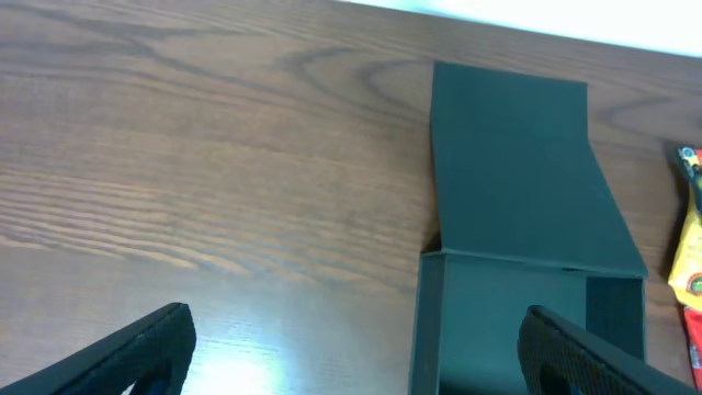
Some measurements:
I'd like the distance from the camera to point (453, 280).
403 mm
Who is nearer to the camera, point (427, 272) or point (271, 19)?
point (427, 272)
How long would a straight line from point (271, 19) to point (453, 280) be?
387 mm
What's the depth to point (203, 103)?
420 mm
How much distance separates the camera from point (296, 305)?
387 mm
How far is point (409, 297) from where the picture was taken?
396 mm
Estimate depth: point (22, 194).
388 mm
